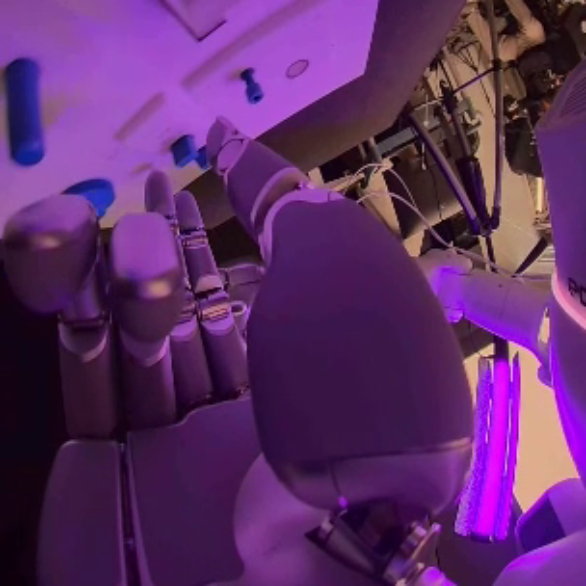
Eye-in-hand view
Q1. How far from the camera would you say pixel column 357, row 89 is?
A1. Roughly 31 cm.

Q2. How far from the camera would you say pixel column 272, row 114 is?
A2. Roughly 26 cm.

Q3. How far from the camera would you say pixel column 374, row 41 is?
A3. Roughly 21 cm.

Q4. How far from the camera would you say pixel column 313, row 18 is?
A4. Roughly 14 cm.

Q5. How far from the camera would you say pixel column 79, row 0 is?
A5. Roughly 5 cm.

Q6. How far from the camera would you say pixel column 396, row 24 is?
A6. Roughly 19 cm.

